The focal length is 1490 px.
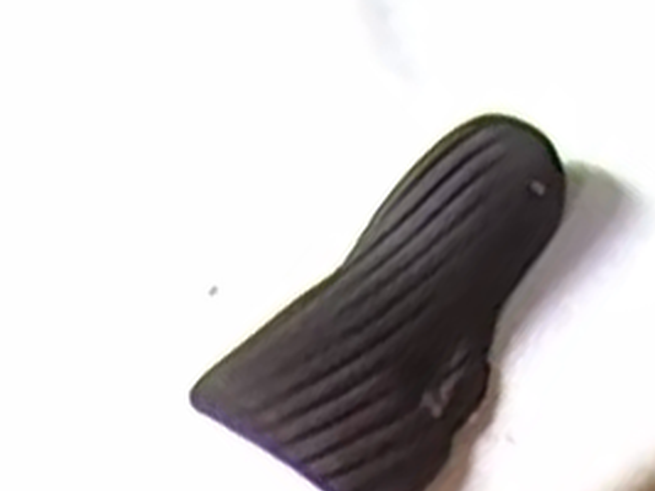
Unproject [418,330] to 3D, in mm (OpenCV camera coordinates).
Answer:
(23, 22, 385)

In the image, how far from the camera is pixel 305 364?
0.38 metres

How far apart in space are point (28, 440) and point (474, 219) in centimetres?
20.7

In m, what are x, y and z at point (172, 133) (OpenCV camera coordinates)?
(-0.052, -0.038, 0.503)

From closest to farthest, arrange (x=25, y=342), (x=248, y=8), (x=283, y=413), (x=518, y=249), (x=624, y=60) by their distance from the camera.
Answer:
(x=283, y=413) → (x=518, y=249) → (x=248, y=8) → (x=25, y=342) → (x=624, y=60)

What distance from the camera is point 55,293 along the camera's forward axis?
53.6 cm

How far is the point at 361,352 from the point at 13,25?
20.1cm

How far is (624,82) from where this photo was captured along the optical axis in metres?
0.75

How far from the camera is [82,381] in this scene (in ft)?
1.75

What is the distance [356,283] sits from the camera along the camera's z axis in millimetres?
389

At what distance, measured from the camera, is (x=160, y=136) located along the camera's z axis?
19.84 inches

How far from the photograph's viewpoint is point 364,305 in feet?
1.26

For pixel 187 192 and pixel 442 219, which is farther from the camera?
pixel 187 192

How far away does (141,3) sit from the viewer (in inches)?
19.41

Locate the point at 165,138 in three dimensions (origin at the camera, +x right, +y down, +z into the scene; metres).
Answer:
(-0.055, -0.036, 0.504)

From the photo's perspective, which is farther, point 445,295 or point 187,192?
point 187,192

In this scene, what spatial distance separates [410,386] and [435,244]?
4.1cm

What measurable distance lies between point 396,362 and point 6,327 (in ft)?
0.67

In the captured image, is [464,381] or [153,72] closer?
[464,381]

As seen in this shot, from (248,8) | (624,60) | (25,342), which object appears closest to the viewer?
(248,8)

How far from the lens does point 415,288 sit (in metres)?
0.39

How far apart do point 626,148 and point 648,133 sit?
2.5 cm

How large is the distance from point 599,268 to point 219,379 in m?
0.11
